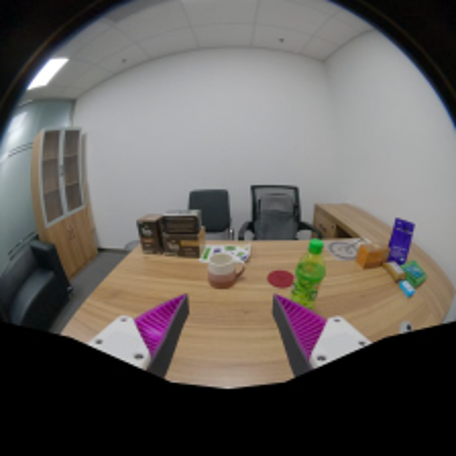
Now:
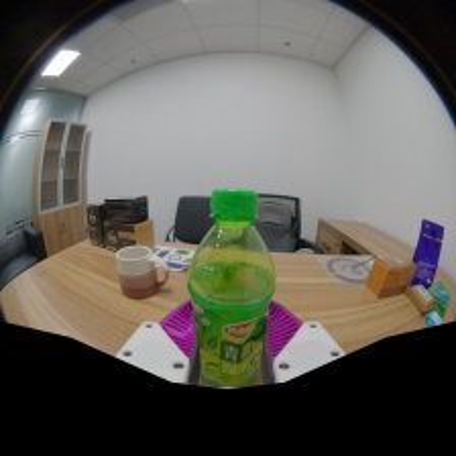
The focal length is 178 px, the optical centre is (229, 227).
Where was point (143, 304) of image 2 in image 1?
[234, 290]
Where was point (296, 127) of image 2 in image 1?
[290, 120]
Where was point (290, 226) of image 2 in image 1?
[292, 213]
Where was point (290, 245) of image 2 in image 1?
[293, 228]
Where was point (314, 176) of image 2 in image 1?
[308, 164]
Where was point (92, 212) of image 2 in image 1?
[146, 227]
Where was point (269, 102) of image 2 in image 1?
[265, 98]
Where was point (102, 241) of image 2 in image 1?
[160, 249]
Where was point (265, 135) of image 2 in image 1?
[263, 129]
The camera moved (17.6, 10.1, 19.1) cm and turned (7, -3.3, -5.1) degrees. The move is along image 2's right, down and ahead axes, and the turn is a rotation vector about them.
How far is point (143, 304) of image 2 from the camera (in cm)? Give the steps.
In image 1: (234, 290)
Lens distortion: too large to triangulate
Depth by eye ~ 27.2 cm
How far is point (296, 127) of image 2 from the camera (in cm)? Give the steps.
In image 1: (290, 120)
Lens distortion: too large to triangulate
Depth by eye ~ 140.4 cm
